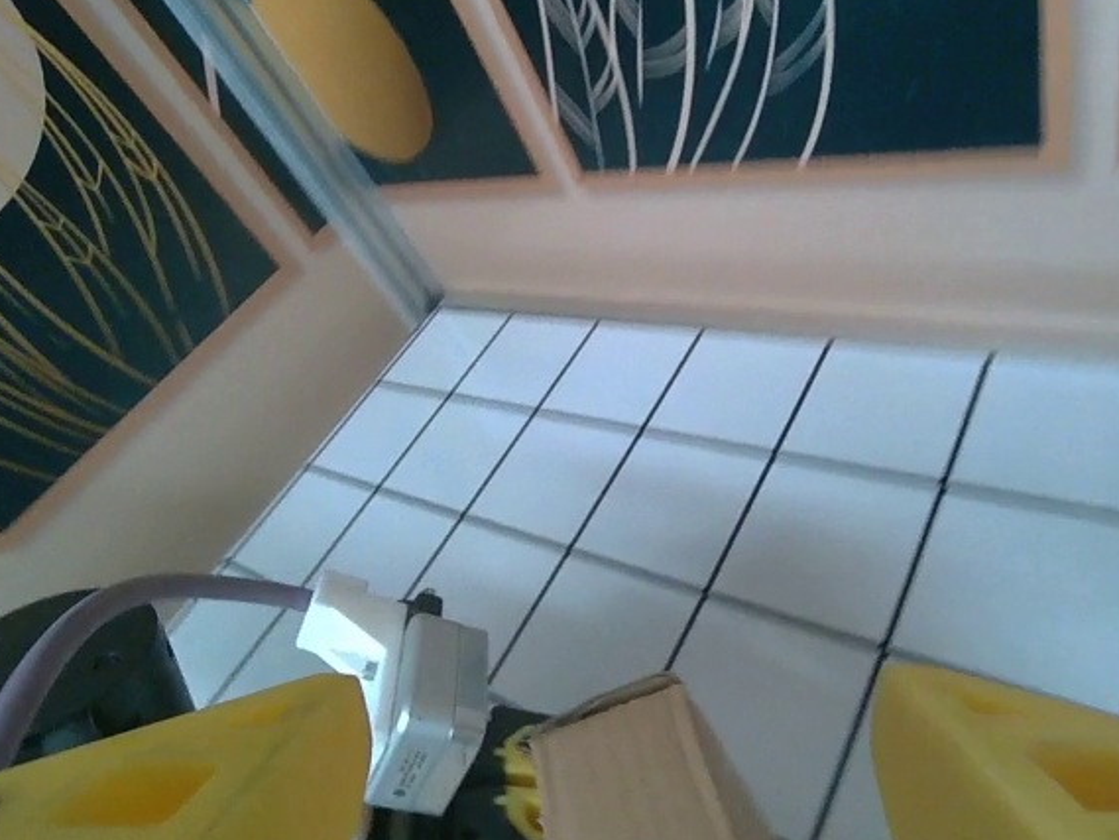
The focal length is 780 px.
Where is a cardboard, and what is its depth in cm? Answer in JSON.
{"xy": [647, 805], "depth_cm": 19.7}
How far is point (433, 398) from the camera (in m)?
0.663
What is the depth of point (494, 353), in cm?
67.1
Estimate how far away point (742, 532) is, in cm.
44.8
